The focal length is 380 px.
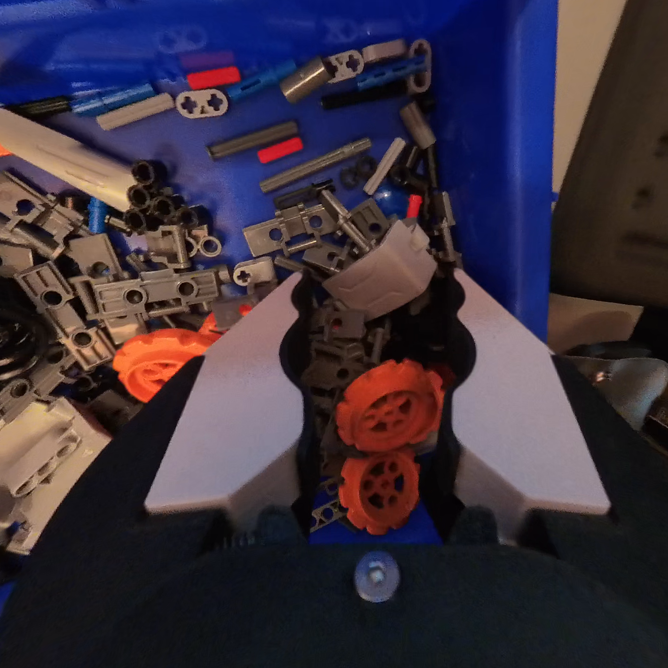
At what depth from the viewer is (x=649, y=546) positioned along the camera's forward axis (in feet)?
0.171

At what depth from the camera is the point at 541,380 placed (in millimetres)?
80

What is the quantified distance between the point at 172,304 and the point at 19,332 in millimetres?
47

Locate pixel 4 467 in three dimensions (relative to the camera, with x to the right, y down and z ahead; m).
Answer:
(-0.117, 0.047, 0.157)

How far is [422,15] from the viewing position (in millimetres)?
102

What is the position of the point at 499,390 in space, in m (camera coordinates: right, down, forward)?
(0.036, 0.012, 0.079)

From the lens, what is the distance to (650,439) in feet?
0.844

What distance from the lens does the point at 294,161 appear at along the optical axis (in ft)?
0.452

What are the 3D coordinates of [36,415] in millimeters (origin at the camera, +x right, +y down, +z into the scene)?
(-106, 28, 156)

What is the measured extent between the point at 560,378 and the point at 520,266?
0.050m

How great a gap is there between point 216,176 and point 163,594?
12.5 centimetres

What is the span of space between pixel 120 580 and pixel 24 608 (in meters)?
0.011

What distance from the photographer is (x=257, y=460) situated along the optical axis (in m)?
0.071

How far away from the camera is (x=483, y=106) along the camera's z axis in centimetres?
10.6

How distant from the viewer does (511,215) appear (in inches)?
4.35

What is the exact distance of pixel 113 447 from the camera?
3.05 inches

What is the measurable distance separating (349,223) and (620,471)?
0.364 feet
